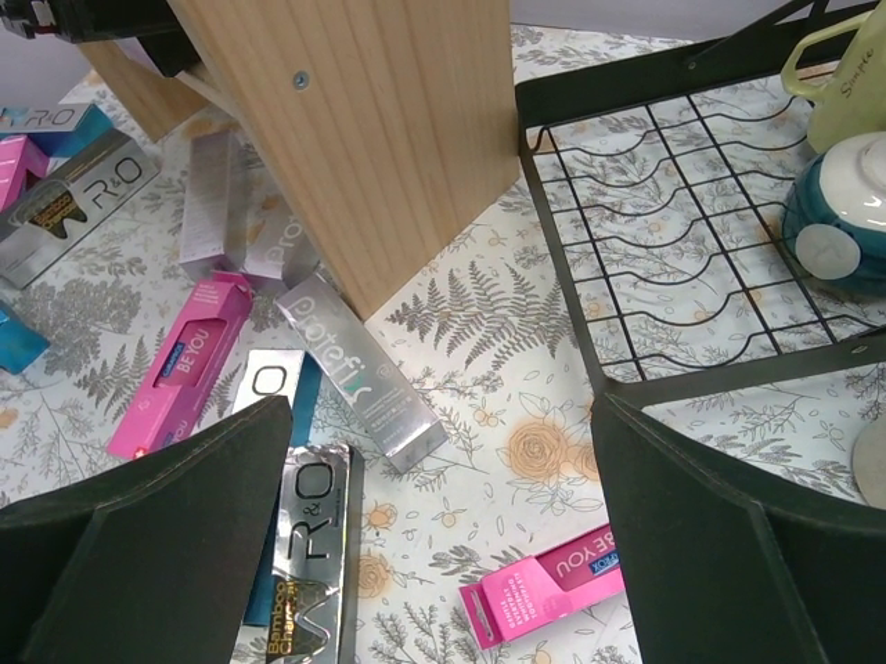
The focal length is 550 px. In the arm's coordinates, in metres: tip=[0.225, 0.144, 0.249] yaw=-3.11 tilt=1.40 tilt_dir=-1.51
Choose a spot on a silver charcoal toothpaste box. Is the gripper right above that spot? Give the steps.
Silver charcoal toothpaste box: at (404, 428)
Spot straight below the gripper: (507, 548)
Gap right in the picture ≈ -0.061 m
Gap up in the picture ≈ 0.072 m
Picture right, in the arm's axes = (cos(yaw), sin(yaw)) = (cos(-3.11), sin(-3.11)) = (-1.000, -0.032)
Picture up, in the arm's axes = (-sin(yaw), cos(yaw)) = (0.032, -1.000)
Move = gap right · picture right + gap up · picture up = -0.061 · (-1.000, -0.032) + 0.072 · (0.032, -1.000) = (0.063, -0.070) m
Target = tip + move = (0.225, 0.144) + (0.063, -0.070) = (0.288, 0.074) m
Length of the move = √(0.063² + (-0.070)²) = 0.094 m
Lined up (within 0.02 m)? 0.094 ≥ 0.02, so no
